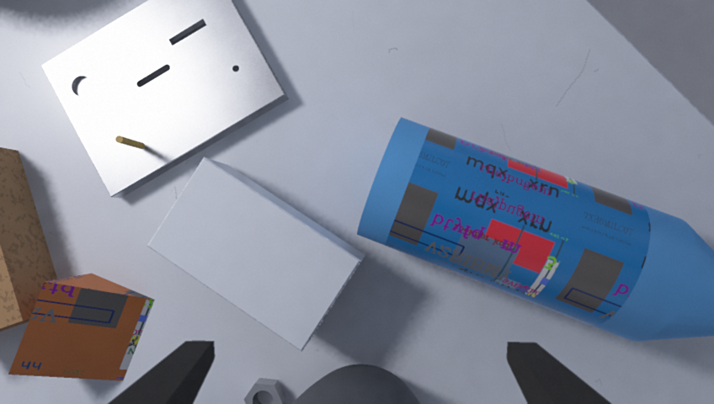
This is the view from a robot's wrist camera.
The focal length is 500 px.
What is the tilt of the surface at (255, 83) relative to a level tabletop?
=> Approx. 0 degrees
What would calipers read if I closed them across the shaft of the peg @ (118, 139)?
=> Approx. 0.004 meters
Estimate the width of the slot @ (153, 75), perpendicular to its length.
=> Approx. 0.004 meters
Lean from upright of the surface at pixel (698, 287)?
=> Approx. 65 degrees
